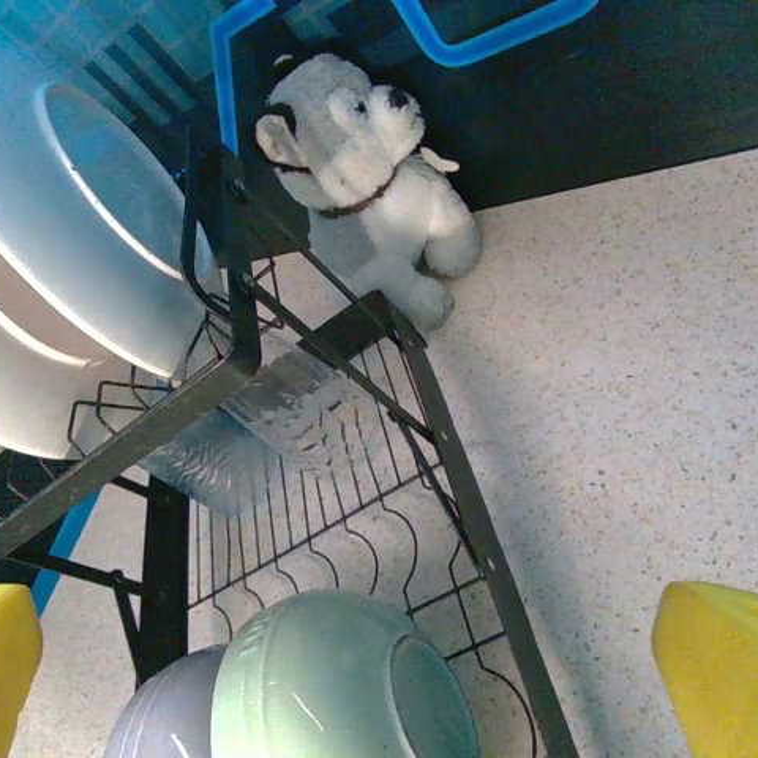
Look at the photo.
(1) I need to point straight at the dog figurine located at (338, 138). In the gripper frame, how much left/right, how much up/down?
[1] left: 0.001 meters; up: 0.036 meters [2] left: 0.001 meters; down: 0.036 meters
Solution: [1]
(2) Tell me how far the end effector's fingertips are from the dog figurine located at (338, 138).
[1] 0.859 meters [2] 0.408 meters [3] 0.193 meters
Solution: [2]
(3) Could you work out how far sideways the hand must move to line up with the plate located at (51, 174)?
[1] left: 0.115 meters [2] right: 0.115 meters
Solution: [1]
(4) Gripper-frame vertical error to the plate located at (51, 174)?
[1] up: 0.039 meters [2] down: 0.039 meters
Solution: [1]
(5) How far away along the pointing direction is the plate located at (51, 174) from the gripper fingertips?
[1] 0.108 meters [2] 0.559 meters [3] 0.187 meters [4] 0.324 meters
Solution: [3]
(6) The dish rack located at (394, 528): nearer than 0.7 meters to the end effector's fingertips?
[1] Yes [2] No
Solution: [1]
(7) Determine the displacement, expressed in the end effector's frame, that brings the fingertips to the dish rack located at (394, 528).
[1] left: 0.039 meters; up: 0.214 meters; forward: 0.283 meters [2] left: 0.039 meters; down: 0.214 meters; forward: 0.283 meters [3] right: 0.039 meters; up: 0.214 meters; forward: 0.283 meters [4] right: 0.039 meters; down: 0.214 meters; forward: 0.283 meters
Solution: [4]
